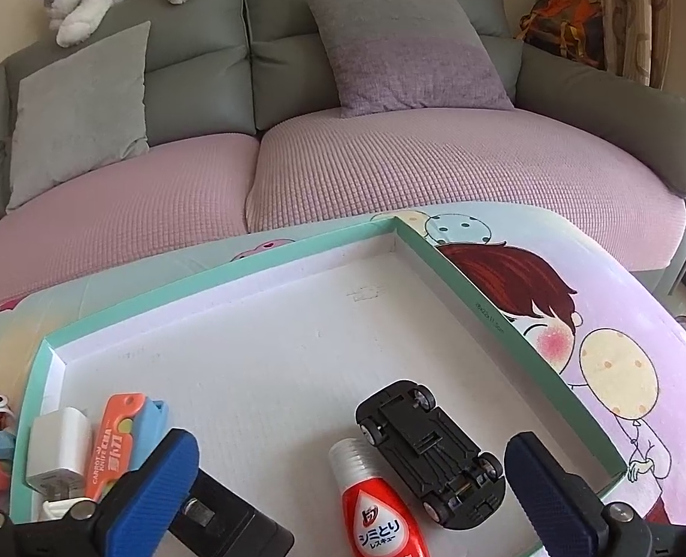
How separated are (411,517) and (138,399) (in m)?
0.148

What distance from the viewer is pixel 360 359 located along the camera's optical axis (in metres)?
0.206

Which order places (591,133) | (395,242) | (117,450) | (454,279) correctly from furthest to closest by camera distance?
(591,133), (395,242), (454,279), (117,450)

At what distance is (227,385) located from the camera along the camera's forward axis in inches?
7.79

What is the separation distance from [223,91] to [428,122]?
0.496 m

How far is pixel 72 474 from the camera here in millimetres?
133

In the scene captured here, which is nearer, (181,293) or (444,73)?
(181,293)

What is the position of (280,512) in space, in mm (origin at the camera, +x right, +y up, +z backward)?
(-28, -103, -138)

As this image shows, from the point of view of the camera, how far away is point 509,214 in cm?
32.9

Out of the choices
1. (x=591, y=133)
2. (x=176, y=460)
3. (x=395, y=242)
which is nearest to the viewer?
(x=176, y=460)

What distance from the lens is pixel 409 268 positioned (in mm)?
265

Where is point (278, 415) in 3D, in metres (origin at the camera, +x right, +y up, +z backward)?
(-0.034, -0.071, -0.180)

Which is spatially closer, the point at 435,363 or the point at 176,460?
the point at 176,460

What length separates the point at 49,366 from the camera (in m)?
0.200

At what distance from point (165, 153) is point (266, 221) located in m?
0.402

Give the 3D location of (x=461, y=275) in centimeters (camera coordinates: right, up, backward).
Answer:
(7.1, 0.3, -21.5)

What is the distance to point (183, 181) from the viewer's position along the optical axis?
0.506 meters

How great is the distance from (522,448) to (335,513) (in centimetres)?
9.2

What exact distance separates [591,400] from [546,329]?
2.20 inches

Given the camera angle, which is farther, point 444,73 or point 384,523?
point 444,73

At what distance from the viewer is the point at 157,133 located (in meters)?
0.735

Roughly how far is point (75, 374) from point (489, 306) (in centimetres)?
28.3

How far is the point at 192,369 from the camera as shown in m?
0.209
